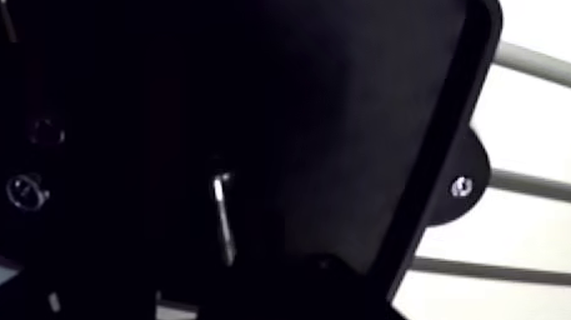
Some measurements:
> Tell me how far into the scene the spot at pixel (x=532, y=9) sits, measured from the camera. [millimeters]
That's 144mm.
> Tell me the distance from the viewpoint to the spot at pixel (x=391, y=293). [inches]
About 7.4in.
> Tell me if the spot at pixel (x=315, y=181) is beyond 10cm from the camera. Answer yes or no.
yes
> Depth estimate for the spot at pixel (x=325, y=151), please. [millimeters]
170mm or so.
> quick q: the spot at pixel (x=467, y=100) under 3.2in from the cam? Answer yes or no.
no
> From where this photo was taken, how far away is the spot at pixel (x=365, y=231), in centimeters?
I'd say 18.8cm.
